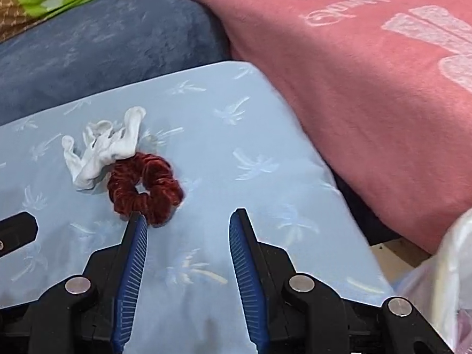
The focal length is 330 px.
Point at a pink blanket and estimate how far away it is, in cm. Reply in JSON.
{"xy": [442, 89], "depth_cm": 29.0}
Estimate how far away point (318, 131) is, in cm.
51.5
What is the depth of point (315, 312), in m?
0.07
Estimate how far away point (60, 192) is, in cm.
35.5
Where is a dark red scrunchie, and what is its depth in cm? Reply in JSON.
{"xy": [145, 168], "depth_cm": 32.2}
